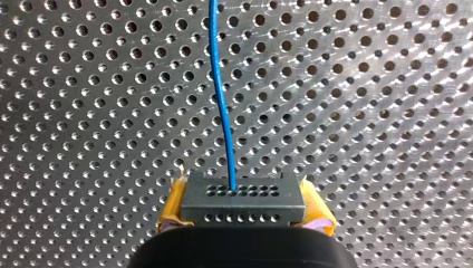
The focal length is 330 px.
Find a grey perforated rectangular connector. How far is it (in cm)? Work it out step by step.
Location: (264, 203)
Edge pixels: (183, 198), (302, 198)
Apparent size = 302 - 183 = 119 px
True size: about 4.0 cm
Depth = focal length * true size / apparent size = 330 * 4.0 / 119 = 11.1 cm
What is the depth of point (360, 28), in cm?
25.5
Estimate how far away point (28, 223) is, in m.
0.35
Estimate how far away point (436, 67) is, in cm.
26.4
